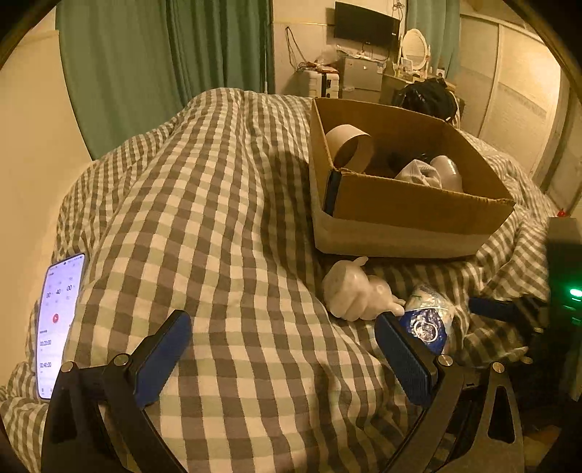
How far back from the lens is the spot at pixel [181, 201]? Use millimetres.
145 millimetres from the camera.

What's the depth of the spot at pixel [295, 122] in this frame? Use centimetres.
It's about 35.4 centimetres away.

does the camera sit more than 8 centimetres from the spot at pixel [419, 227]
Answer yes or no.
Yes

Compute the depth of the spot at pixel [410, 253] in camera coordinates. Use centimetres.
Looks like 19.6 centimetres.

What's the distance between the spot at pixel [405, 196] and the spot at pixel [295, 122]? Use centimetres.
29.1 centimetres

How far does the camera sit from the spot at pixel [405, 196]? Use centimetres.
I'd say 14.2 centimetres.

